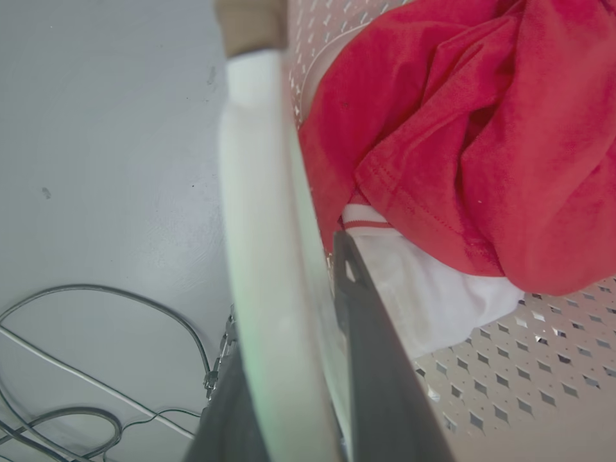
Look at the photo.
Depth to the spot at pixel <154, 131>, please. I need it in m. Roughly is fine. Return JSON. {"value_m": 0.35}
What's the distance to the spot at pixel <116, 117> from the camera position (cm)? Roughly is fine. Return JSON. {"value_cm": 35}
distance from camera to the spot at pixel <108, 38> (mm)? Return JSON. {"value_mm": 324}
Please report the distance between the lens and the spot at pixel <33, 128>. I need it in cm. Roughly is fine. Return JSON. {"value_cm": 35}
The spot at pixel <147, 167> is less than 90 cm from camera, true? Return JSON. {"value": true}
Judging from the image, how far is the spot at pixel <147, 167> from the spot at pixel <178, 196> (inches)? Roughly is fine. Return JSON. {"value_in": 2}
